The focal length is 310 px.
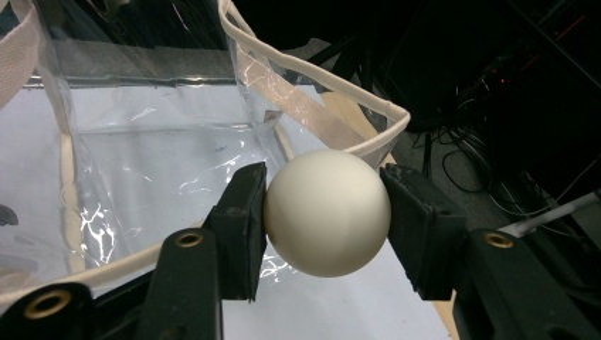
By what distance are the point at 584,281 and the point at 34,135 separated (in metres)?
1.91

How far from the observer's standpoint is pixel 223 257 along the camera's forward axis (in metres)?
0.07

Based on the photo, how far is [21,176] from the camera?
0.29 meters

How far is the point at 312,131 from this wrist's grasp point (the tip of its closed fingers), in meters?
0.17

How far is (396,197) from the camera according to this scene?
86 mm

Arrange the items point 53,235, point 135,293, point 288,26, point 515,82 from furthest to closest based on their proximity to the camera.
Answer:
1. point 515,82
2. point 288,26
3. point 53,235
4. point 135,293

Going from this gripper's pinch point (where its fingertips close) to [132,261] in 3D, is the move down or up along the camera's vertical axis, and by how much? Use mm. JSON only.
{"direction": "down", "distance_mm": 25}

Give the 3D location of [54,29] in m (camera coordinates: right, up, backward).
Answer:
(-0.175, 0.100, -0.218)

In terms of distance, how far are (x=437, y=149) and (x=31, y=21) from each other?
63.38 inches

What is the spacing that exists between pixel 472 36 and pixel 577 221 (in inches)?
33.07

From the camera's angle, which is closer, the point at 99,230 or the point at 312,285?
the point at 99,230

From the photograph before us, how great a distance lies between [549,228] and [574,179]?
241 mm

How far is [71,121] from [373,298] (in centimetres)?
35.4

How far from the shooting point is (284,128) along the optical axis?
434mm

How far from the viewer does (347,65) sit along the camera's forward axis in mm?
1444

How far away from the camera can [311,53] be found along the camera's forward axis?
1.47m

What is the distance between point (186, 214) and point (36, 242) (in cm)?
12.4

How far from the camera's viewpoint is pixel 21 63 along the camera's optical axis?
0.19m

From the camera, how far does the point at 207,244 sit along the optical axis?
0.217 feet

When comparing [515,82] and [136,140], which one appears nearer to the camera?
[136,140]

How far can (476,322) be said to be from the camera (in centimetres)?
6.3

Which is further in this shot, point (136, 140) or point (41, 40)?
point (136, 140)

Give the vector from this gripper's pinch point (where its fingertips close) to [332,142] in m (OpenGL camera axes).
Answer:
(0.018, 0.029, -0.145)

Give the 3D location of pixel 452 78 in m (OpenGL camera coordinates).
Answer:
(0.677, 0.403, -1.357)

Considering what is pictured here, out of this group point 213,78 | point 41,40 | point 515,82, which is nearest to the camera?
point 41,40

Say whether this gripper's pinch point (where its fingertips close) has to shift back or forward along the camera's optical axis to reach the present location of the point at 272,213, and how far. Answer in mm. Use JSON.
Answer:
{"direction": "back", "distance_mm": 25}

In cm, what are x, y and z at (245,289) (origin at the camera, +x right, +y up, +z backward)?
(-1.3, -2.9, -7.3)
